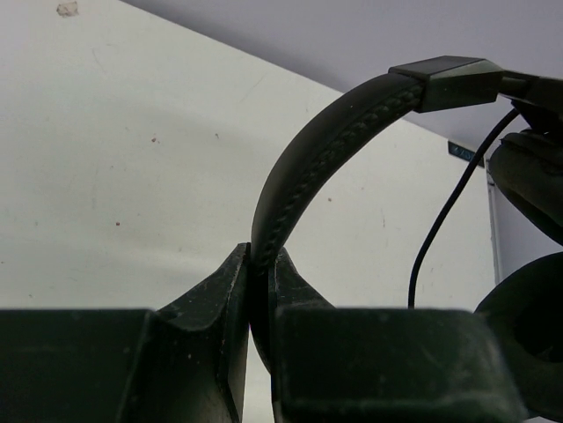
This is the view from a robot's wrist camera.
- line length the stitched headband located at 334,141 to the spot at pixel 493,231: 77.5 centimetres
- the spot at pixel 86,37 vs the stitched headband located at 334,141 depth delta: 37.8 centimetres
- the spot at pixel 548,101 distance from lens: 10.5 centimetres
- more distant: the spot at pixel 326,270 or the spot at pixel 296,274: the spot at pixel 326,270
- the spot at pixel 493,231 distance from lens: 72.8 centimetres
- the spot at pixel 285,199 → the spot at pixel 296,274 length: 2.3 centimetres
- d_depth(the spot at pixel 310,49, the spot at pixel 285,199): 46.6 centimetres
